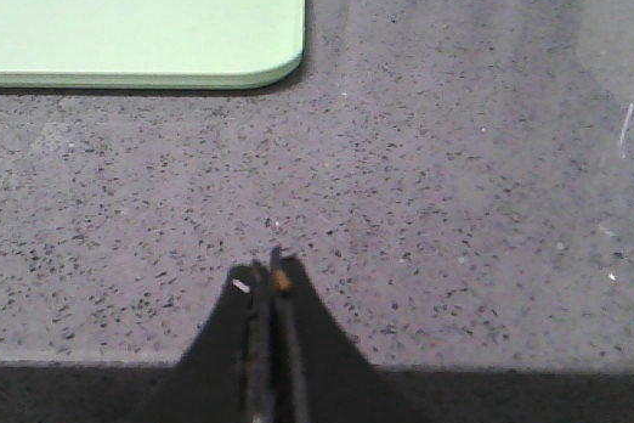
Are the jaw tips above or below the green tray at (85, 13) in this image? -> below
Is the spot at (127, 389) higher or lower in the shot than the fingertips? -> lower
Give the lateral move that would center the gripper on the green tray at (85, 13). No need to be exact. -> 12 cm left
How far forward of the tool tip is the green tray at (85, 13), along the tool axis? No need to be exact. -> 32 cm
